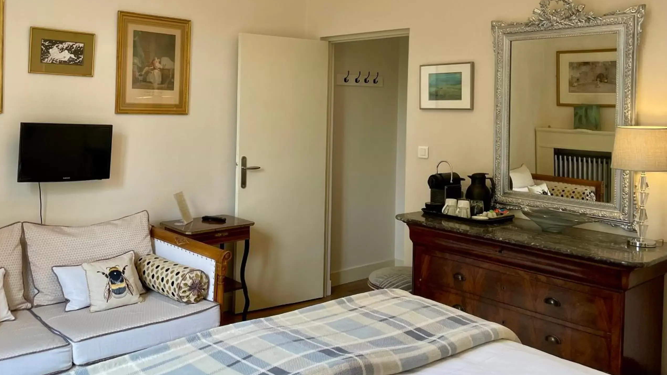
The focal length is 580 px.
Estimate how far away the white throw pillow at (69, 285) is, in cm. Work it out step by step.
Edges: (66, 266), (79, 309)
Physical size ≈ 24.7 cm
Size in pixels = √((79 − 66)² + (309 − 266)²) = 45 px
Distance = focal length × physical size / size in pixels = 580 × 24.7 / 45 = 318.4 cm
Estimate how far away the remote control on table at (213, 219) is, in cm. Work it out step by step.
Edges: (201, 219), (226, 220)
Physical size ≈ 17.5 cm
Size in pixels = √((226 − 201)² + (220 − 219)²) = 25 px
Distance = focal length × physical size / size in pixels = 580 × 17.5 / 25 = 406.0 cm
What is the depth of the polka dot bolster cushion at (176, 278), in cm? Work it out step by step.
Edges: (136, 266), (208, 290)
Physical size ≈ 42.0 cm
Size in pixels = √((208 − 136)² + (290 − 266)²) = 76 px
Distance = focal length × physical size / size in pixels = 580 × 42.0 / 76 = 320.5 cm
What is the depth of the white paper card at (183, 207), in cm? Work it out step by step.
Edges: (177, 191), (188, 223)
Physical size ≈ 21.7 cm
Size in pixels = √((188 − 177)² + (223 − 191)²) = 34 px
Distance = focal length × physical size / size in pixels = 580 × 21.7 / 34 = 370.2 cm
